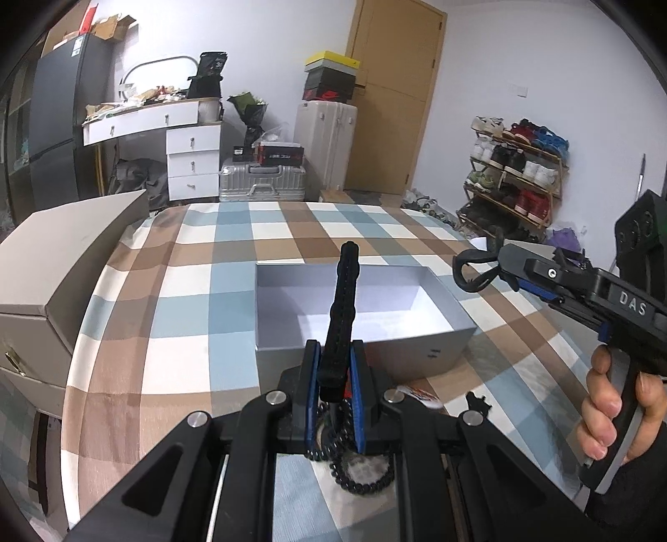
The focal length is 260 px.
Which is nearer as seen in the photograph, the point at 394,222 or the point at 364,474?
the point at 364,474

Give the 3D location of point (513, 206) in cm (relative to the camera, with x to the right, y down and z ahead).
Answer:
(109.1, -47.7, 123.2)

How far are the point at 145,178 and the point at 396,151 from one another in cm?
209.3

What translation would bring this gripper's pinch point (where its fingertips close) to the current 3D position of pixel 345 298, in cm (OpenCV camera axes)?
(0.6, -2.8, 0.1)

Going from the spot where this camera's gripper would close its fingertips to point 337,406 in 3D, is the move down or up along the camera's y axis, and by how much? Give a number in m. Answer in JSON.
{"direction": "down", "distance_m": 0.042}

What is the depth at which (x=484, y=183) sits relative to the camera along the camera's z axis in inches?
52.75

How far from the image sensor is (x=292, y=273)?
9.03 inches

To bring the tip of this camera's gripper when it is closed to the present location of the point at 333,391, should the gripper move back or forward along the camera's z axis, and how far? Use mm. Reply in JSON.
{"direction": "back", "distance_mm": 29}

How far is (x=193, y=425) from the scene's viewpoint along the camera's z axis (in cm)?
6.1

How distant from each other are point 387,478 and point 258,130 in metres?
1.890

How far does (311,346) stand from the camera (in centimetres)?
11.0

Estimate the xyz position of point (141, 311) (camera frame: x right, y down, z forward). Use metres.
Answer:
(-0.212, 0.029, 0.223)

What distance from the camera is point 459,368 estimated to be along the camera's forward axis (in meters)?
0.241

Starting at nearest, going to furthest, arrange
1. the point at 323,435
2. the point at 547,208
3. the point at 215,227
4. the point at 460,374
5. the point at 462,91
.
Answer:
the point at 323,435
the point at 460,374
the point at 215,227
the point at 547,208
the point at 462,91

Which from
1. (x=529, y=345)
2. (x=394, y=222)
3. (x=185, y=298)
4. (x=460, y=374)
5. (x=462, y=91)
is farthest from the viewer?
(x=462, y=91)

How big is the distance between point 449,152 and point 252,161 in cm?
161.2

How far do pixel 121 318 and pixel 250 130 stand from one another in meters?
1.728

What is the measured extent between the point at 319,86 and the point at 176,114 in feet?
2.936

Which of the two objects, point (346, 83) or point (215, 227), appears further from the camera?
point (346, 83)

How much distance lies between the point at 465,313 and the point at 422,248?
0.903ft

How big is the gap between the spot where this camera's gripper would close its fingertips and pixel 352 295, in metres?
0.031

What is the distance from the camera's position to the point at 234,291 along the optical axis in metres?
0.283

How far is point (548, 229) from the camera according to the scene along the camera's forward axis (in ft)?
3.559

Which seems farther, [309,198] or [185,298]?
[309,198]

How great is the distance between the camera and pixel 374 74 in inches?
62.14

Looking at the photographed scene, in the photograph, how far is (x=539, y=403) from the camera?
20.4 centimetres

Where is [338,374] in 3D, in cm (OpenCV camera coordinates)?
(0.2, 3.6, 9.9)
